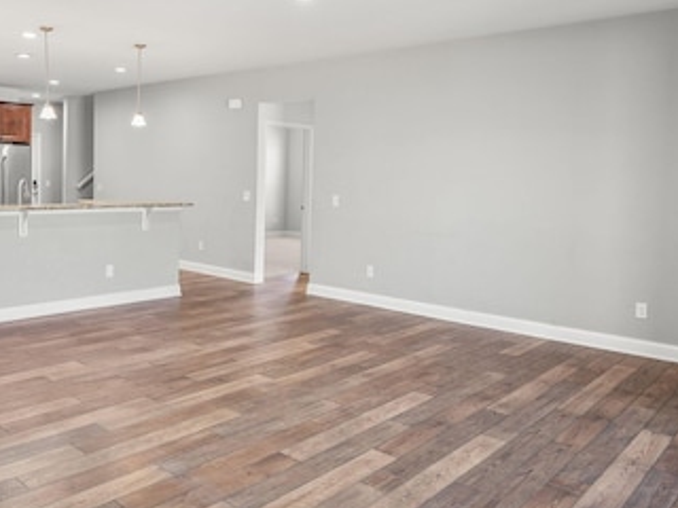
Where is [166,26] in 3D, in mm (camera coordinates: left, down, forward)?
(1506, -1980, 5244)

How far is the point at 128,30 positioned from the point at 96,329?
2.65 metres

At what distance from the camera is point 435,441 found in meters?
3.33

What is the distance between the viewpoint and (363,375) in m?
4.34

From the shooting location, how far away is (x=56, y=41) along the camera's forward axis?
19.0 feet

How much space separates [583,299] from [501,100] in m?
1.83

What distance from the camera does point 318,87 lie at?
22.7ft

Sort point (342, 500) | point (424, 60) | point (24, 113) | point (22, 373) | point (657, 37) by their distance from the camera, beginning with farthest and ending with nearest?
point (24, 113)
point (424, 60)
point (657, 37)
point (22, 373)
point (342, 500)

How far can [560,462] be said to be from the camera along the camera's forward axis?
3.20 metres

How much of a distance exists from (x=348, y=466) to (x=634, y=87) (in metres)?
3.79

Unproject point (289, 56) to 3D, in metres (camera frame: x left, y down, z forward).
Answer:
(0.55, -2.13, 6.63)

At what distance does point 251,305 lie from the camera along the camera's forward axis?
6.42m

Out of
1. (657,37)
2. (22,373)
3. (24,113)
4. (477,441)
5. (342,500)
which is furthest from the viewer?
(24,113)

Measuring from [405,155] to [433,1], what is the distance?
195 centimetres

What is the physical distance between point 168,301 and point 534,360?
3.57 m

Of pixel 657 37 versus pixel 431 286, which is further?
pixel 431 286

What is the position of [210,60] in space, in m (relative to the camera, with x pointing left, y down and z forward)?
(1.44, -2.17, 6.82)

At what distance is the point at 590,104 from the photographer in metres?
5.28

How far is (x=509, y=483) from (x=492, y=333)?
113 inches

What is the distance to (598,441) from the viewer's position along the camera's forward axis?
3497 mm

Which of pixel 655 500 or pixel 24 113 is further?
pixel 24 113

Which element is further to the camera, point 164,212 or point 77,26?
point 164,212

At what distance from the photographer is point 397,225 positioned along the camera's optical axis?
645cm
